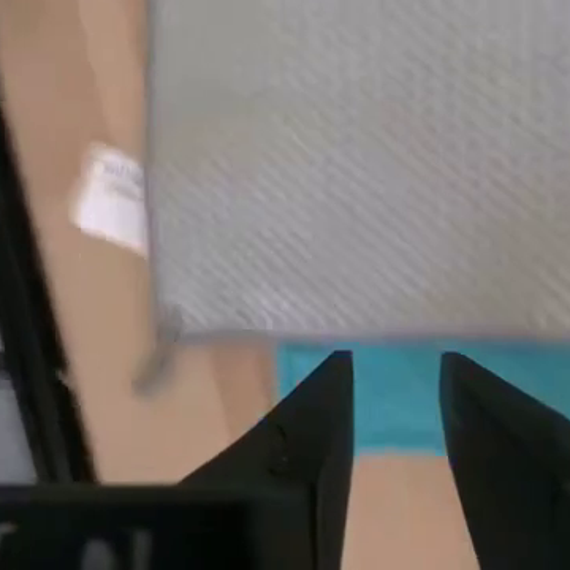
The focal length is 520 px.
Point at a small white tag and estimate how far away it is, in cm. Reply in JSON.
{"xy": [108, 214], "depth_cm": 21.2}
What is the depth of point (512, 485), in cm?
7.0
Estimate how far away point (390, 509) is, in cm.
19.9
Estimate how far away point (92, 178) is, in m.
0.212
